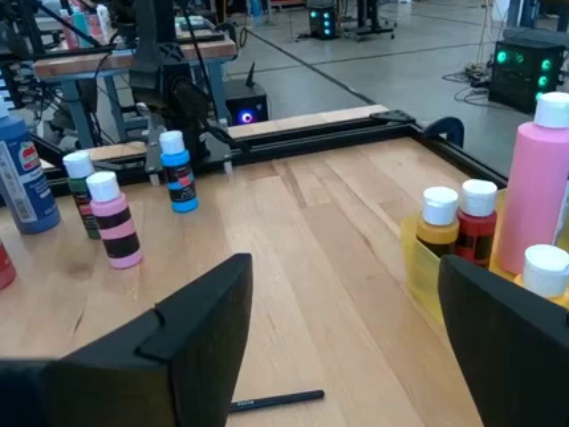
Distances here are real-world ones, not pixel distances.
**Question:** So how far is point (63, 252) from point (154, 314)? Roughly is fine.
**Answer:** Roughly 49 centimetres.

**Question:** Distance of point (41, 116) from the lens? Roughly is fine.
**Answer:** Approximately 193 centimetres.

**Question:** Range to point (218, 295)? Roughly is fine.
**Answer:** That's 8 centimetres.

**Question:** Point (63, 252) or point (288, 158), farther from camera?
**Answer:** That would be point (288, 158).

